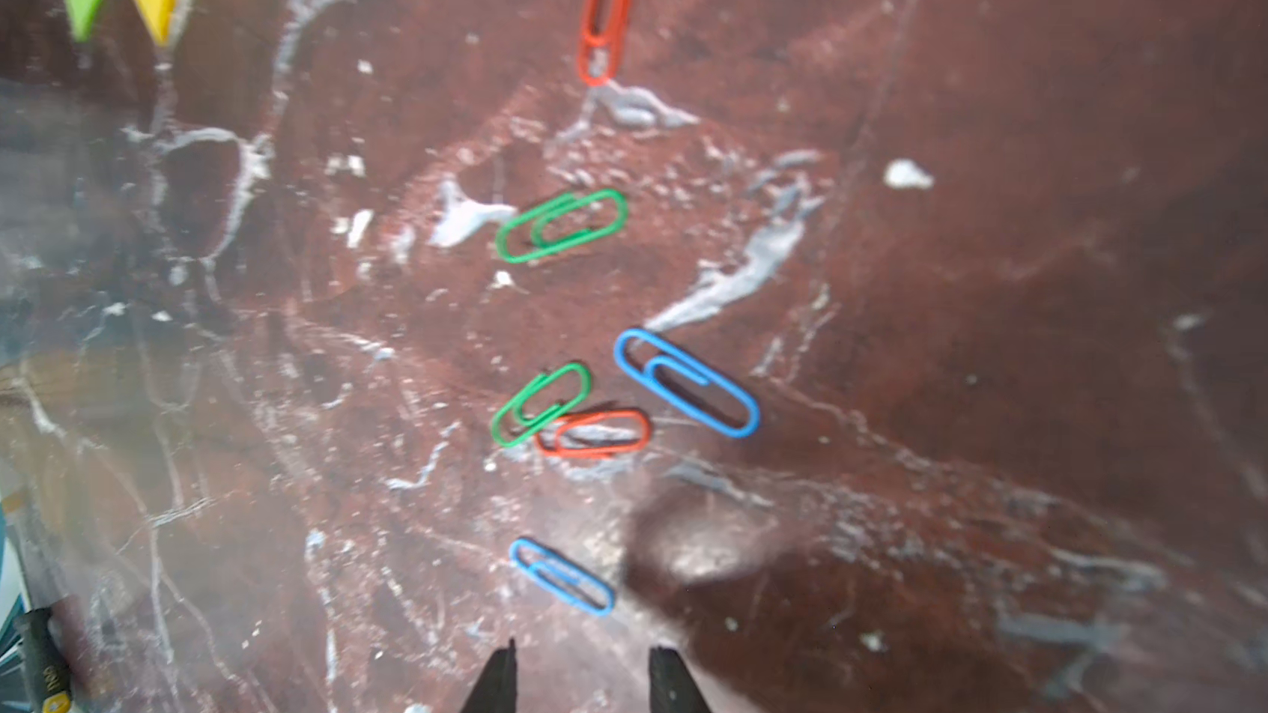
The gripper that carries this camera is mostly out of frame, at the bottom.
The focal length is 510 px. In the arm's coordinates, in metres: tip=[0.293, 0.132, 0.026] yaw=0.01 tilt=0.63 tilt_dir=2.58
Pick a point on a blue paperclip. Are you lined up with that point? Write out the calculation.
Blue paperclip: pixel (562, 577)
Spot straight below the gripper: (623, 628)
Offset right in the image ≈ -0.015 m
Offset up in the image ≈ 0.007 m
Image right, in the arm's axes = (cos(yaw), sin(yaw)) = (cos(0.01), sin(0.01)) = (1.000, 0.010)
Image up, in the arm's axes = (-sin(yaw), cos(yaw)) = (-0.010, 1.000)
Move = offset right · image right + offset up · image up = -0.015 · (1.000, 0.010) + 0.007 · (-0.010, 1.000) = (-0.015, 0.007) m
Goal = tip + move = (0.293, 0.132) + (-0.015, 0.007) = (0.278, 0.139) m
Distance to move = √((-0.015)² + 0.007²) = 0.017 m
Lined up (within 0.02 m)? 0.017 < 0.02, so yes
